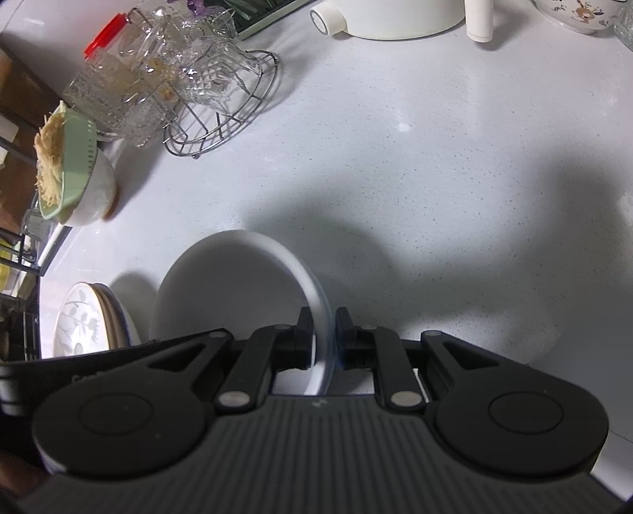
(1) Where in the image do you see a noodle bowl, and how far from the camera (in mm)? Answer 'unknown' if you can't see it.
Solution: (75, 178), 238mm
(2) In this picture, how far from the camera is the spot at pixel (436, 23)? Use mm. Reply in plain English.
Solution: I'd say 207mm.
